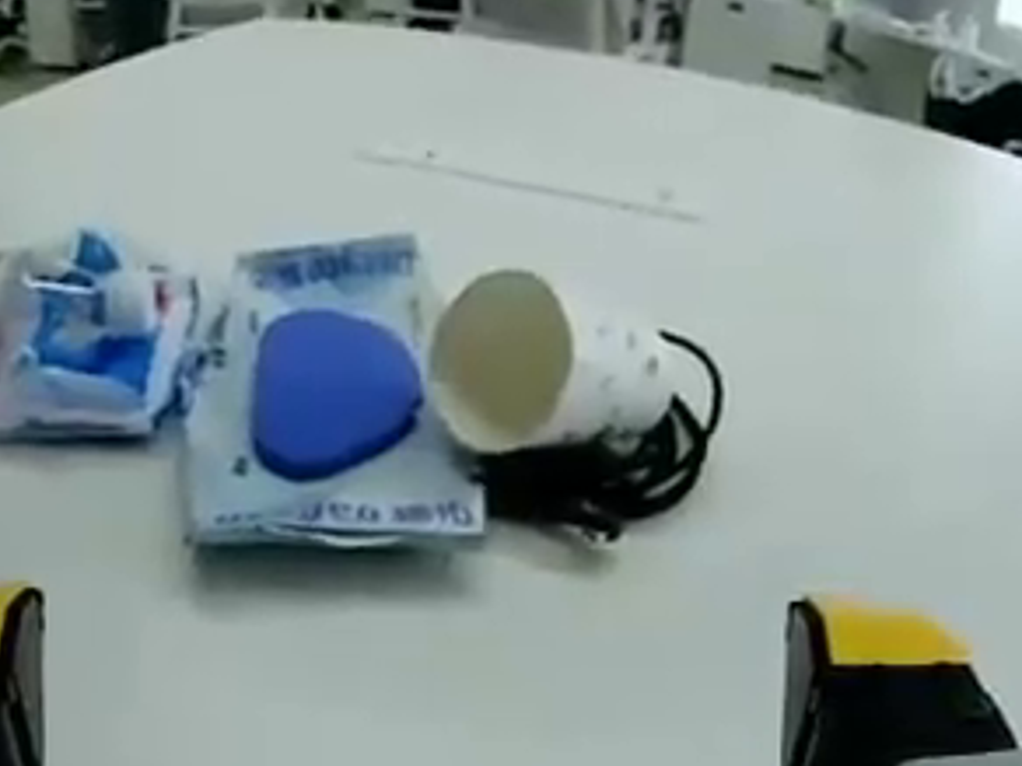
Suppose the blue disc is dragged straight away from the paper cup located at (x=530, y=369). Which way does it move in the camera's view, right or left?
Left

When swapping the paper cup and the blue disc, which object travels toward the right of the frame: the blue disc or the paper cup?
The blue disc

